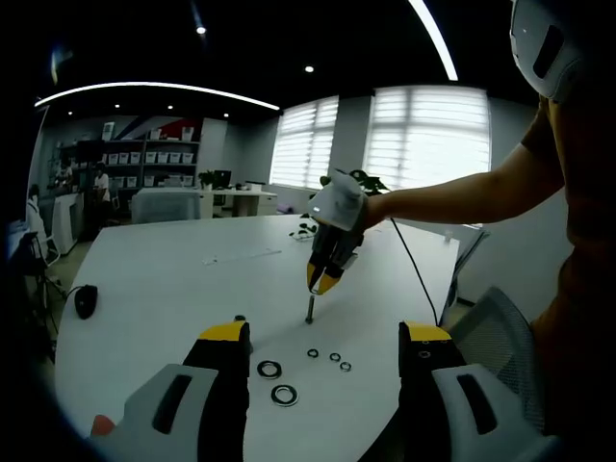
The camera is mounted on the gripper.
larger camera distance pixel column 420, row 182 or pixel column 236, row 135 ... Pixel column 236, row 135
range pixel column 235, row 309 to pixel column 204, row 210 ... 2.5 metres
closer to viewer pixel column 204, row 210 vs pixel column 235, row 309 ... Pixel column 235, row 309
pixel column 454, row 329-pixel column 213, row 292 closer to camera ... Pixel column 454, row 329
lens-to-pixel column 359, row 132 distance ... 2.8 metres
